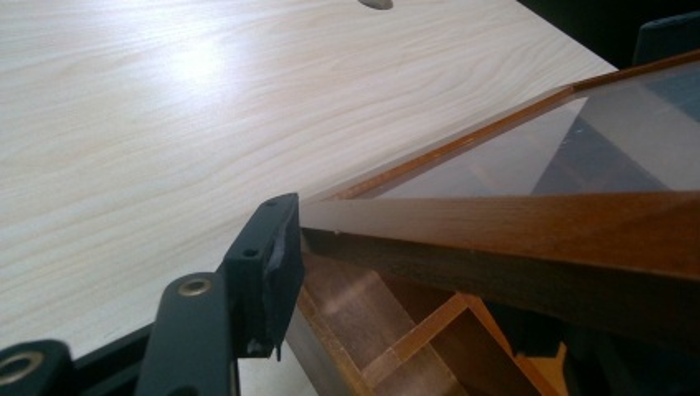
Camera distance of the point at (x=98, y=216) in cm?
Approx. 19.3 centimeters.
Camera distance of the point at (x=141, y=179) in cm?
Approx. 21.2 centimeters.
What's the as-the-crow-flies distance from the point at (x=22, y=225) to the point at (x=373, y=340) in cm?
Approx. 19.0 centimeters.
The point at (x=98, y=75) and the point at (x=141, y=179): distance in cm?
Approx. 10.1 centimeters.
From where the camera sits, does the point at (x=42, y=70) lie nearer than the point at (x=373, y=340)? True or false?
False.
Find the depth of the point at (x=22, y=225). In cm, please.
Approx. 18.1 centimeters.
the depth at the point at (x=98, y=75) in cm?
Approx. 25.2 centimeters.
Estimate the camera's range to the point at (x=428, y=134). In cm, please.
Approx. 30.0 centimeters.
